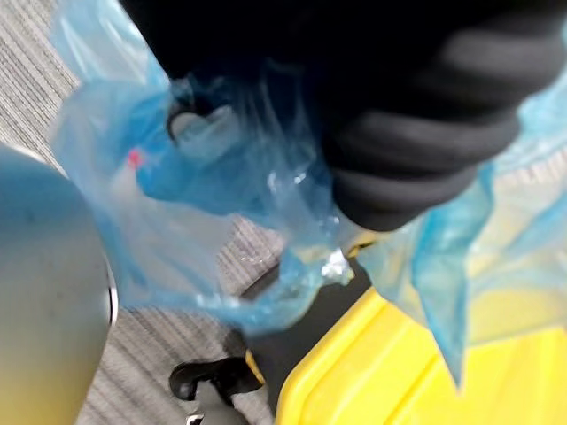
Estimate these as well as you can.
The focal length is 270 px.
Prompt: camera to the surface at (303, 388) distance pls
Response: 19.6 centimetres

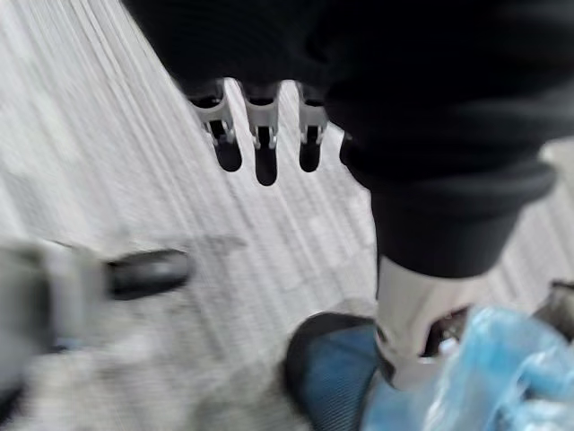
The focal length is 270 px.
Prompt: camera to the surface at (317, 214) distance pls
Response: 55.9 centimetres

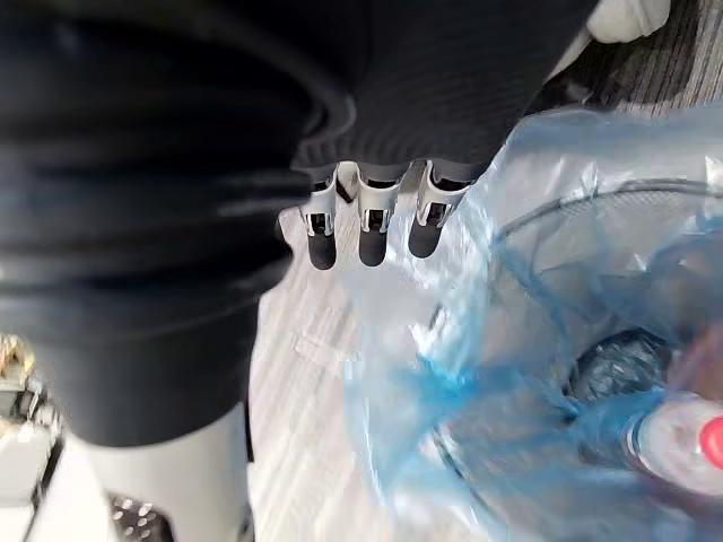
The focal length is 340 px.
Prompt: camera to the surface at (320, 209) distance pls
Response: 14.2 centimetres

